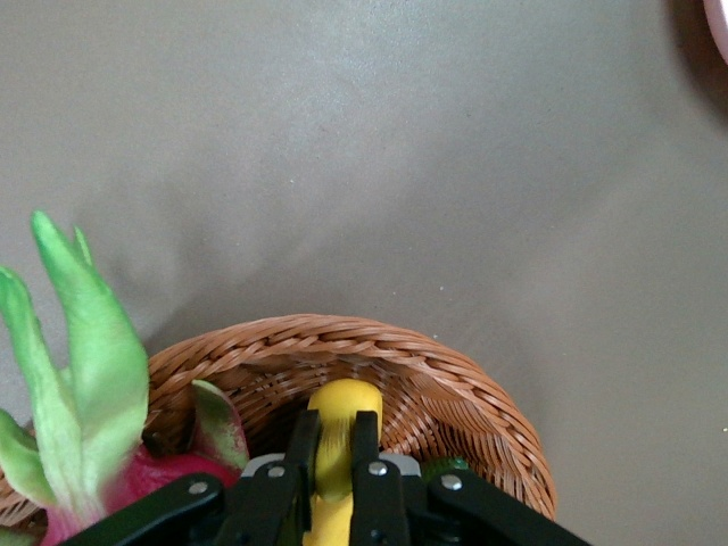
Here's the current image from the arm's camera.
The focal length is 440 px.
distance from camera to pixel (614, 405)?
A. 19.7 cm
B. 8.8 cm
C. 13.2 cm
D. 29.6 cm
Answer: D
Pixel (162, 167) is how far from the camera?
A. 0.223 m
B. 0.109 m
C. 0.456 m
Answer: A
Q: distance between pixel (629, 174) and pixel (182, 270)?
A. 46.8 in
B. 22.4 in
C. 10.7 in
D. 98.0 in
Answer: C
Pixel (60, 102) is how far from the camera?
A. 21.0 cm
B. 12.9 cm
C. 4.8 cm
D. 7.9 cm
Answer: A
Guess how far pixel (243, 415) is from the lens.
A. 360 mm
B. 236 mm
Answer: B
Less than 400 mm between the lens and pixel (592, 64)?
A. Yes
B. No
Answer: A
